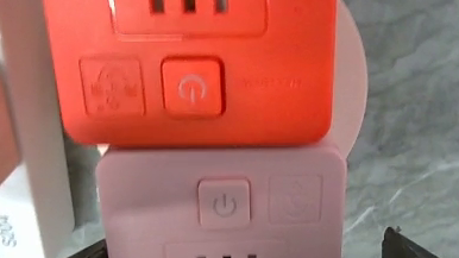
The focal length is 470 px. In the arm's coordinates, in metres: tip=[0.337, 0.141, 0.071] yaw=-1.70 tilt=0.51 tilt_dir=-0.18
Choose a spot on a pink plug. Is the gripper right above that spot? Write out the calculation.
Pink plug: pixel (225, 238)
Going straight down, the gripper lands at: (256, 243)
Offset right in the picture ≈ -0.006 m
Offset up in the picture ≈ 0.021 m
Picture right, in the arm's axes = (cos(yaw), sin(yaw)) = (cos(-1.70), sin(-1.70)) = (-0.129, -0.992)
Picture up, in the arm's axes = (-sin(yaw), cos(yaw)) = (0.992, -0.129)
Move = offset right × picture right + offset up × picture up = -0.006 × (-0.129, -0.992) + 0.021 × (0.992, -0.129) = (0.022, 0.003) m
New position = tip + move = (0.337, 0.141) + (0.022, 0.003) = (0.359, 0.144) m
Length of the move = √(0.022² + 0.003²) = 0.022 m
Lined up (within 0.02 m)? 0.022 ≥ 0.02, so no
